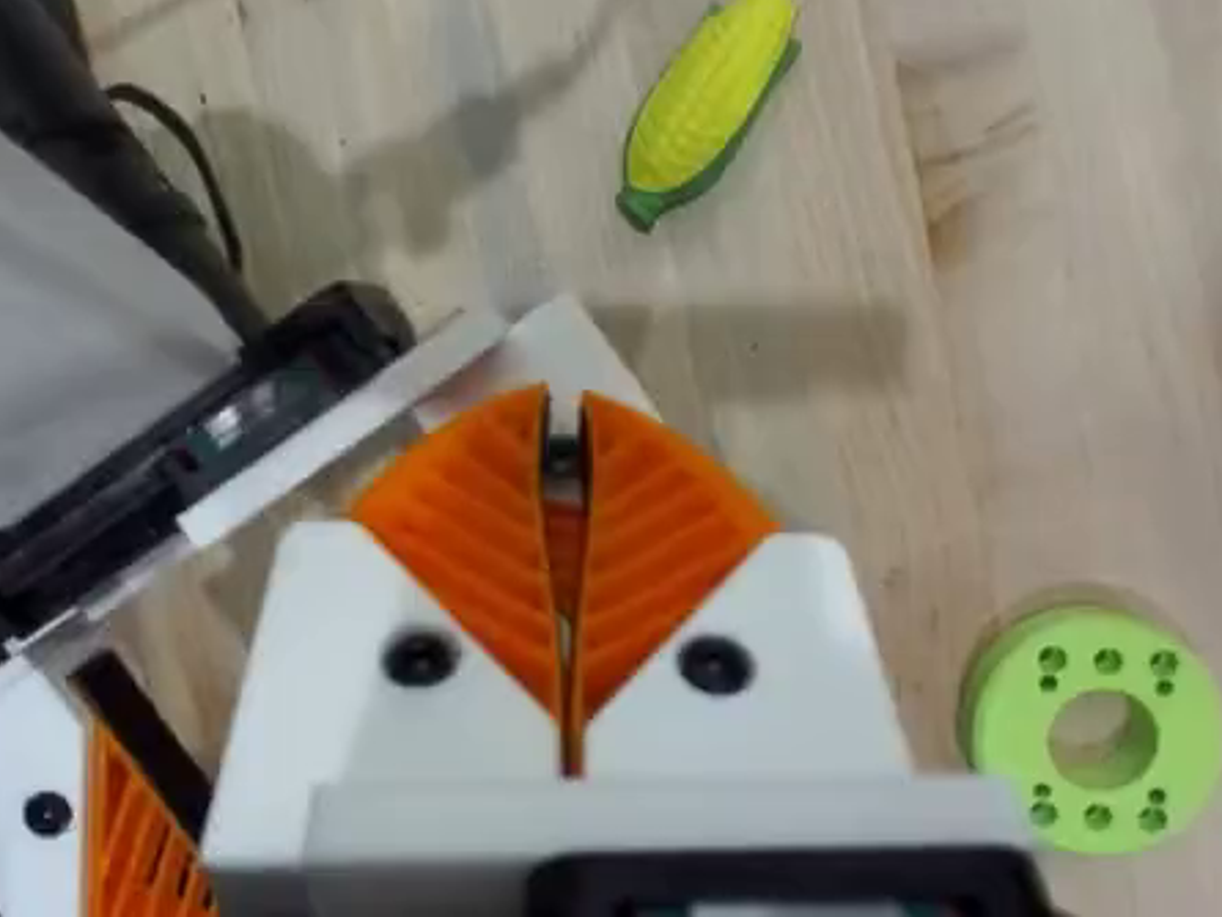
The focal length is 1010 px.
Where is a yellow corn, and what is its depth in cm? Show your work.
Position in the image: (709, 94)
Edge pixels: (659, 73), (746, 131)
Size in the image = sqrt((746 - 659)**2 + (131 - 73)**2) = 105 px
Actual size ~ 3.5 cm
Depth = focal length * actual size / size in the image = 1010 * 3.5 / 105 = 33.7 cm
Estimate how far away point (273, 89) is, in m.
0.370
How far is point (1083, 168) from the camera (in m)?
0.361
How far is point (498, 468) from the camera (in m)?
0.177
